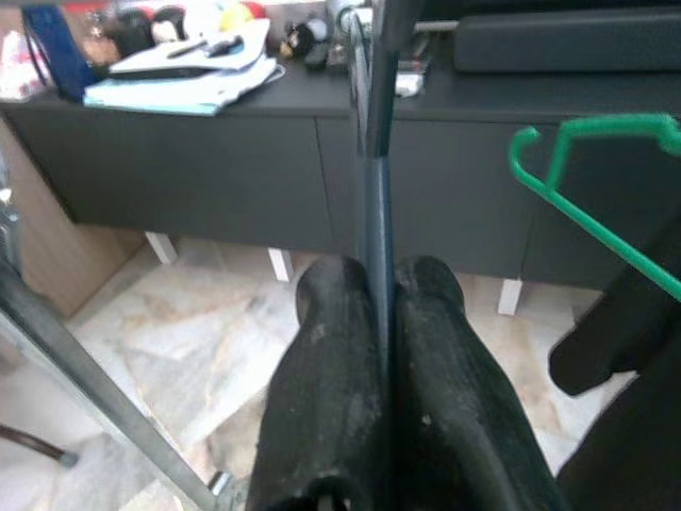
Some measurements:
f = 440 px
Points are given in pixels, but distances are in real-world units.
> Please give distance of point (254, 169) from point (214, 16).
Approx. 456 millimeters
> How far into the scene is point (171, 326), counting from the camera?
Approx. 1152 millimeters
> Which is nearer in depth, point (254, 169) or point (288, 267)?
Point (254, 169)
> which of point (177, 331) and point (369, 264) does the camera see from farther away
Point (177, 331)
> How much distance separates the camera from point (166, 268)?
Approx. 1333 millimeters
